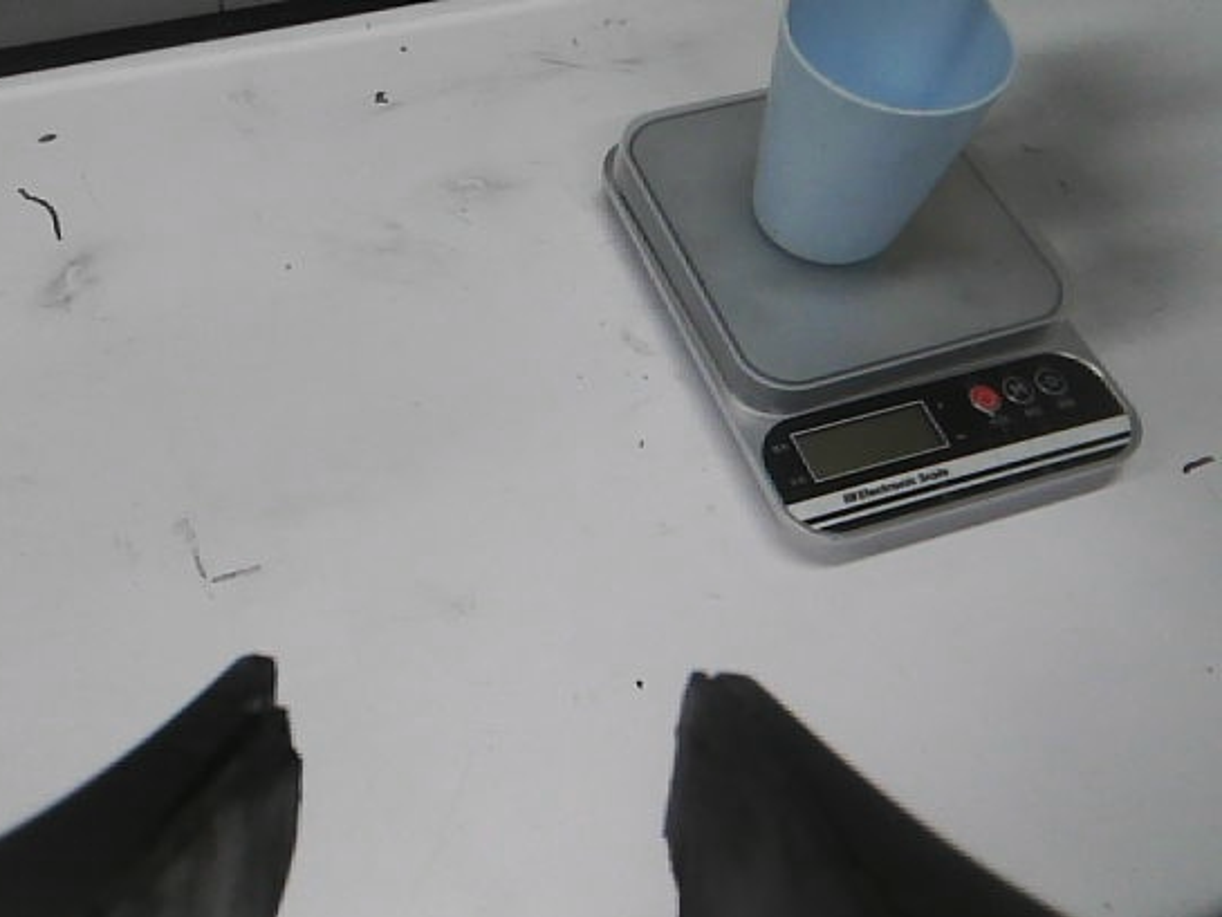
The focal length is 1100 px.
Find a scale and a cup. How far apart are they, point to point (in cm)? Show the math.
Scale: at (911, 393), depth ≈ 40.8 cm
Cup: at (886, 84), depth ≈ 40.5 cm
Gap in the image plane ≈ 11.3 cm
Depth gap = 40.8 − 40.5 = 0.3 cm
Straight-line distance = √(gap in the image plane² + depth gap²) = √(11.3² + 0.3²) = 11.3 cm
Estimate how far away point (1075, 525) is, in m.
0.408
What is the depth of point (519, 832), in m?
0.340
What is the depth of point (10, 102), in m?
0.496
